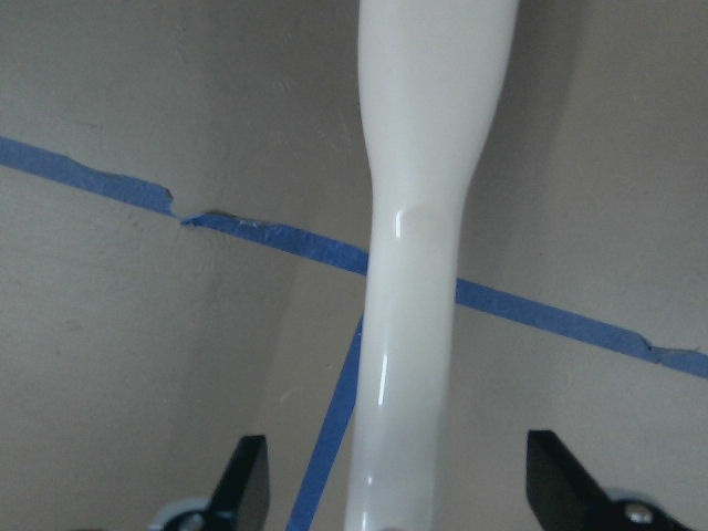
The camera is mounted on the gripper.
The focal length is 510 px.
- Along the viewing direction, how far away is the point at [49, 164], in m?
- ~0.181 metres
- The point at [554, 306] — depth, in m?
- ~0.195 metres
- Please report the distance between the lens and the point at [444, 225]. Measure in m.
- ~0.129 metres
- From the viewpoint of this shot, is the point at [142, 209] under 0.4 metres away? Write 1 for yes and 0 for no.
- 1
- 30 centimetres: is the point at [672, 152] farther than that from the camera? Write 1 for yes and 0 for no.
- 0
